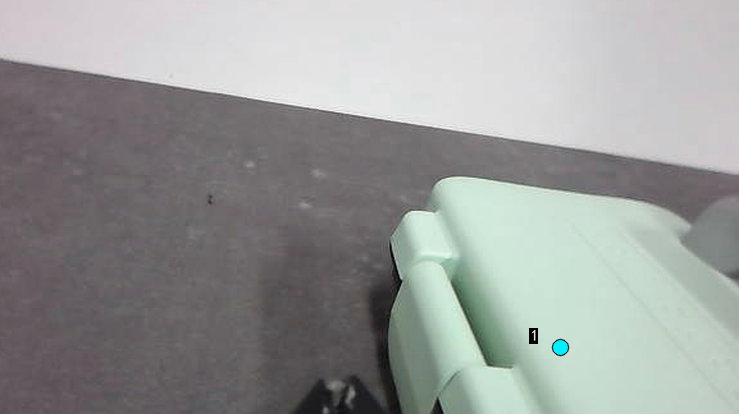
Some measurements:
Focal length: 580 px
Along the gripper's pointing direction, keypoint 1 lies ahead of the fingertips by 7.8 cm.
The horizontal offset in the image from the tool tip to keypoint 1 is 8.3 cm to the right.
